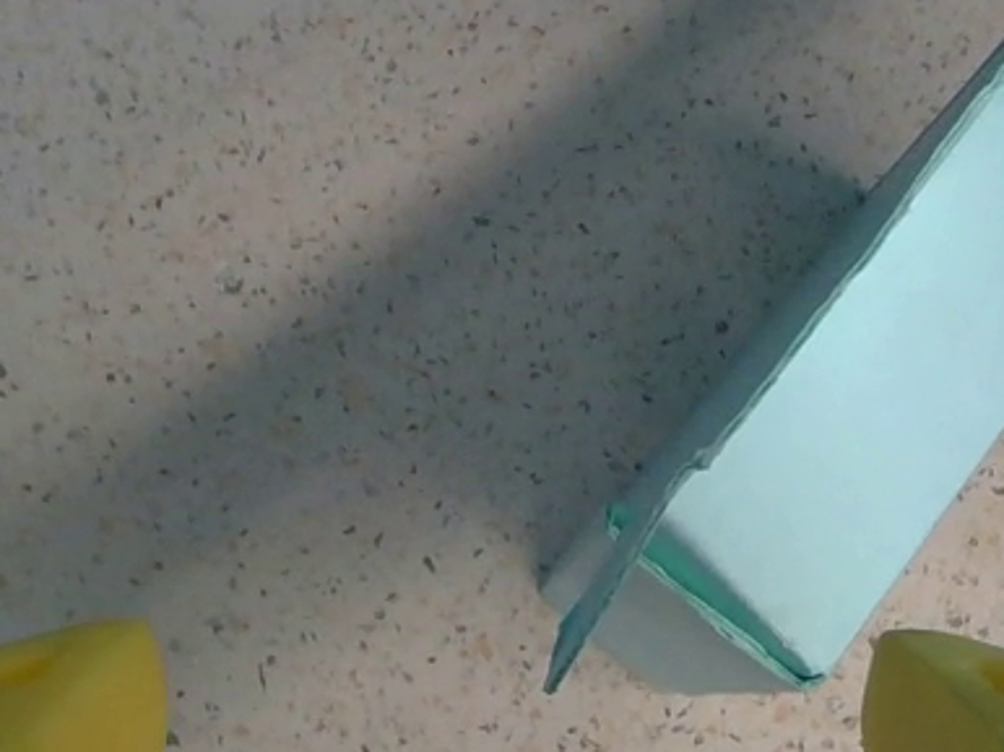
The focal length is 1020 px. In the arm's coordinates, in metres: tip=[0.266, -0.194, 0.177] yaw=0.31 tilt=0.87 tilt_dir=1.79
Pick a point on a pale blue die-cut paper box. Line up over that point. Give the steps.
Pale blue die-cut paper box: at (768, 529)
Spot straight below the gripper: (447, 708)
Gap right in the picture ≈ 0.047 m
Gap up in the picture ≈ 0.026 m
Picture right, in the arm's axes = (cos(yaw), sin(yaw)) = (cos(0.31), sin(0.31)) = (0.952, 0.305)
Picture up, in the arm's axes = (-sin(yaw), cos(yaw)) = (-0.305, 0.952)
Move = gap right * picture right + gap up * picture up = 0.047 * (0.952, 0.305) + 0.026 * (-0.305, 0.952) = (0.037, 0.039) m
Goal = tip + move = (0.266, -0.194) + (0.037, 0.039) = (0.303, -0.155) m
Distance to move = sqrt(0.037^2 + 0.039^2) = 0.054 m
Lined up before moving (within 0.02 m)? 0.054 >= 0.02, so no
